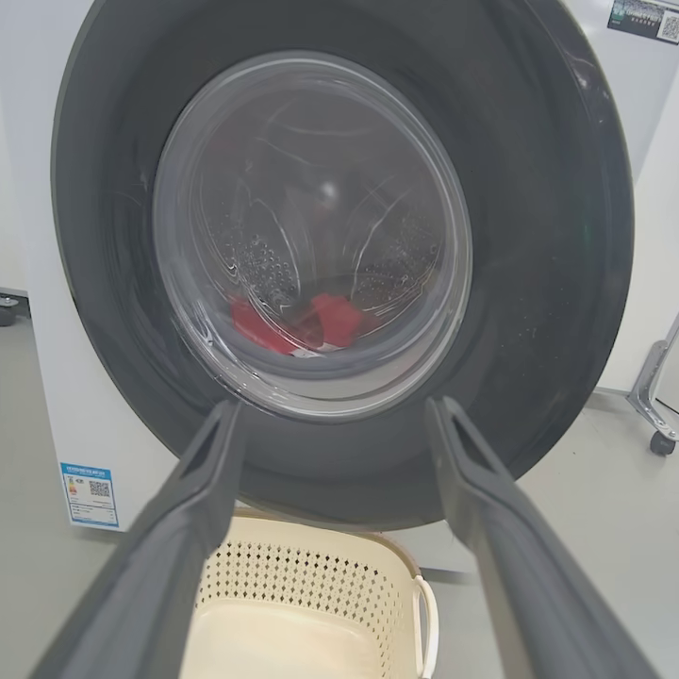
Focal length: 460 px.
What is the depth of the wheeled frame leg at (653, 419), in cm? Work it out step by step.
Real span ≈ 23.6 cm
Edges: (646, 357), (658, 454)
Span in the image = √((658 − 646)² + (454 − 357)²) = 98 px
Depth = focal length × real span ÷ span in the image = 460 × 23.6 ÷ 98 = 110.8 cm
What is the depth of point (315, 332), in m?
0.53
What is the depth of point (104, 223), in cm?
40.1
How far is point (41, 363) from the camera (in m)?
0.49
